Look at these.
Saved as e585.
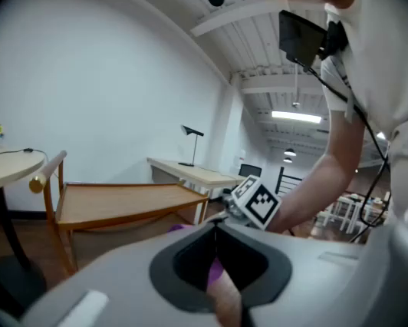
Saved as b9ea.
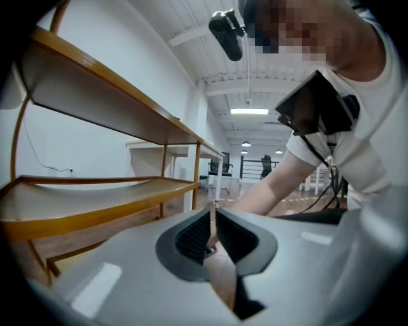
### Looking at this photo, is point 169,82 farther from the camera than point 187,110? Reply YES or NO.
NO

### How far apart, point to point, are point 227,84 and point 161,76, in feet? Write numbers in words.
five feet

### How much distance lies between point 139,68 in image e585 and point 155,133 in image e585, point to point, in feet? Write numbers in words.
two feet

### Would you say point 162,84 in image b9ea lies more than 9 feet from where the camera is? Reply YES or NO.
NO

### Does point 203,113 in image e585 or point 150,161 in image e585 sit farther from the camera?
point 203,113 in image e585

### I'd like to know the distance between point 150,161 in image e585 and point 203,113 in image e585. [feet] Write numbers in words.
four feet

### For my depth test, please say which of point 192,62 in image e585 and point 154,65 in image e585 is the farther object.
point 192,62 in image e585

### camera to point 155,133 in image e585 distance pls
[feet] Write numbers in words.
four feet

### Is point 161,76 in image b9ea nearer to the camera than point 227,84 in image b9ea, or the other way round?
point 161,76 in image b9ea

